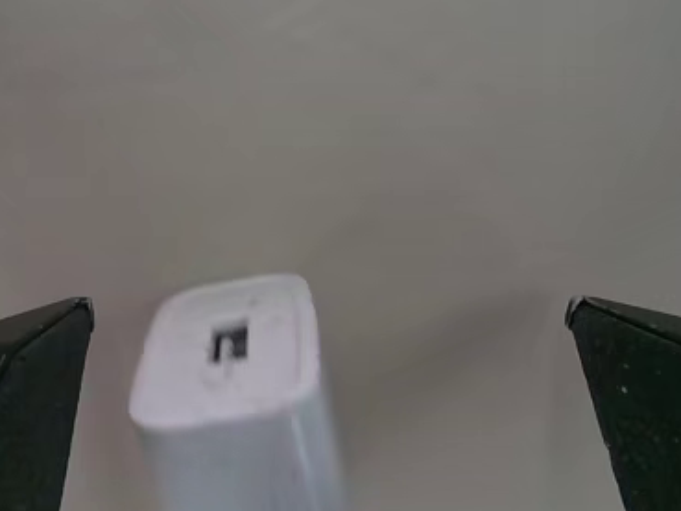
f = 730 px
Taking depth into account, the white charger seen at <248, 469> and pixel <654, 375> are 4.8 cm apart.
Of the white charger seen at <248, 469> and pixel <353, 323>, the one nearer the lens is the white charger seen at <248, 469>.
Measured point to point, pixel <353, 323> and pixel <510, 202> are 3.0 cm apart.
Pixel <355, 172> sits 10.6 cm from the camera.
